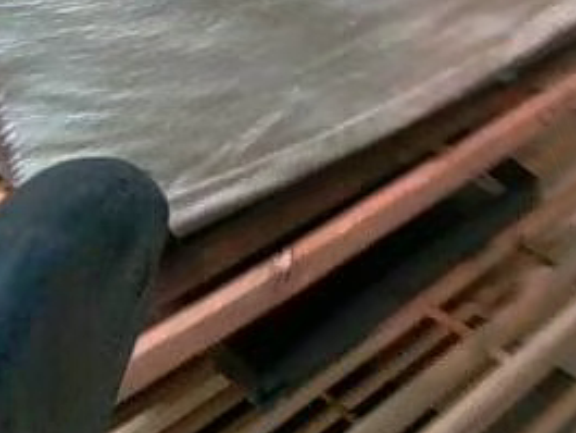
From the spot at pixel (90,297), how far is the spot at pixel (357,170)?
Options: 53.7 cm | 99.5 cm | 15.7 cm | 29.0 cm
29.0 cm
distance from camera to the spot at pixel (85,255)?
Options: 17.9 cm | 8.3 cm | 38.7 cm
8.3 cm
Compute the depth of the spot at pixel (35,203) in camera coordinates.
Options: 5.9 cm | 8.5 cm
8.5 cm
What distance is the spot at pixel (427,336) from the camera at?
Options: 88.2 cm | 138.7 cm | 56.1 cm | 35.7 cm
56.1 cm
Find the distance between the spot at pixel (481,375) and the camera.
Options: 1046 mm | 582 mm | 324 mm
582 mm
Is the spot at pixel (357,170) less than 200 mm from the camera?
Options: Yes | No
No
